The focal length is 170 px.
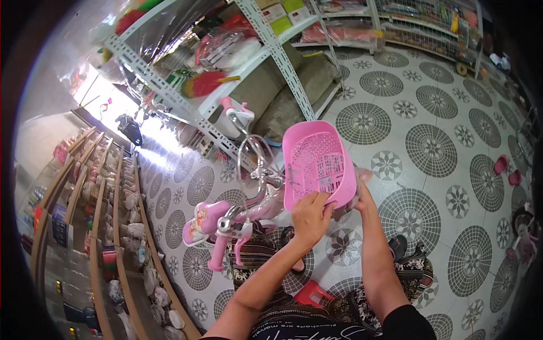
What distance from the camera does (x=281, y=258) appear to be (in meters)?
0.338

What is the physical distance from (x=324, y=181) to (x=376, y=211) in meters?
0.195

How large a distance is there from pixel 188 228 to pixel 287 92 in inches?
36.42

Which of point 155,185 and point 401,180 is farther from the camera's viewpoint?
point 155,185

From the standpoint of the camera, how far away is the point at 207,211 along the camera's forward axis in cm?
63.3

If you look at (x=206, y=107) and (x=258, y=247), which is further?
(x=206, y=107)

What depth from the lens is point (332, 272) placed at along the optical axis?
0.746m

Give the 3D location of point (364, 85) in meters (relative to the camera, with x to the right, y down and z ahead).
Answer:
(0.693, -0.789, 1.148)

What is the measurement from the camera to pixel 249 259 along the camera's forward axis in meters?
0.482

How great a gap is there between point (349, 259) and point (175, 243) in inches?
56.28

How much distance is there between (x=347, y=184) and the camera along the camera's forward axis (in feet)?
1.594

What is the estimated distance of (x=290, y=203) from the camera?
0.462m

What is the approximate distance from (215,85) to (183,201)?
1259 mm

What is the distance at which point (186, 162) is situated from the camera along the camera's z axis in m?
1.794

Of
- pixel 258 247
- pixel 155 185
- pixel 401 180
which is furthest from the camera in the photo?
pixel 155 185

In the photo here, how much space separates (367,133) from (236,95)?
80.3 cm

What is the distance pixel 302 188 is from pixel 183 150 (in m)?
2.155

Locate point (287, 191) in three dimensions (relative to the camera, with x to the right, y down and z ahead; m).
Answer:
(0.019, 0.026, 0.475)

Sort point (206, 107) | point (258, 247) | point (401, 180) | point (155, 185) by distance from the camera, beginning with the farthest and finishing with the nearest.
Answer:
1. point (155, 185)
2. point (401, 180)
3. point (206, 107)
4. point (258, 247)

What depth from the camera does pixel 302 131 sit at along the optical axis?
488 millimetres

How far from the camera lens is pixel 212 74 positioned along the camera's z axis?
59.7 cm

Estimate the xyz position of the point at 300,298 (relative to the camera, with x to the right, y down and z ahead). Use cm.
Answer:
(7.6, 43.6, 54.5)

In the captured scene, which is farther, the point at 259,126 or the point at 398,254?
the point at 259,126
